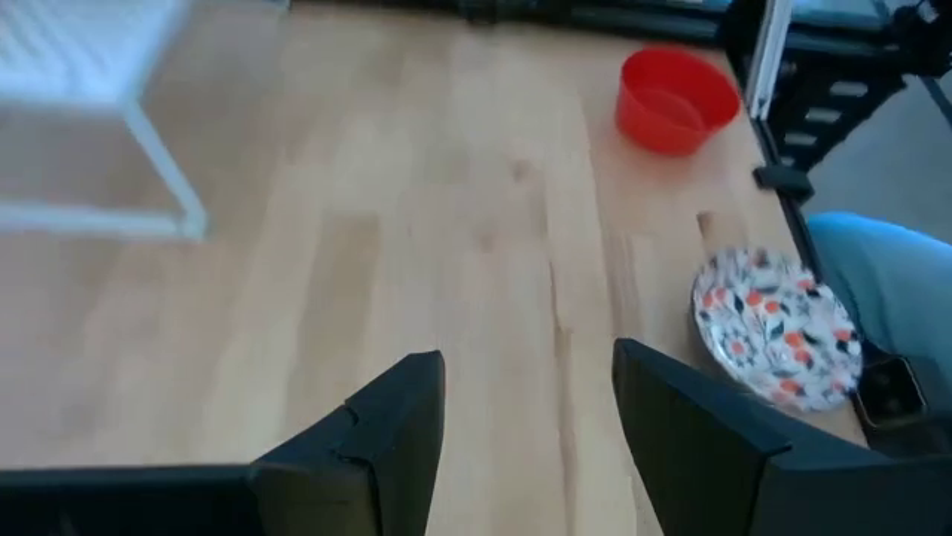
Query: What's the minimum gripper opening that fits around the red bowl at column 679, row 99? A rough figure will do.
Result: 11 centimeters.
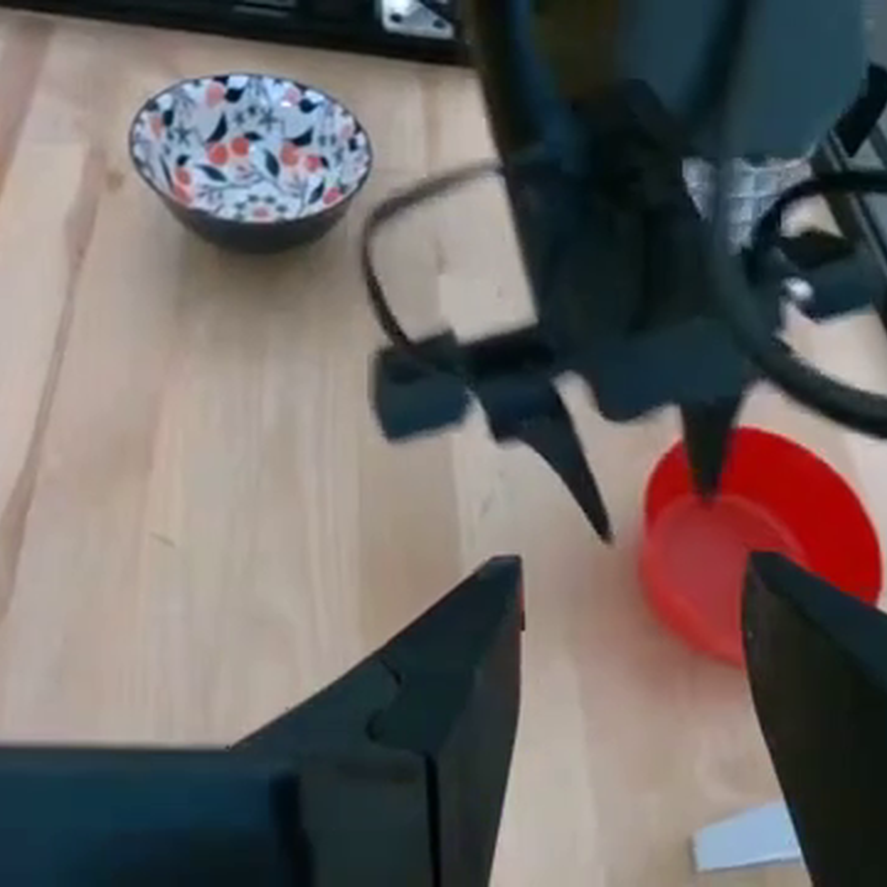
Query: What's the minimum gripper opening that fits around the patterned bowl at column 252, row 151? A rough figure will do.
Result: 12 centimeters.
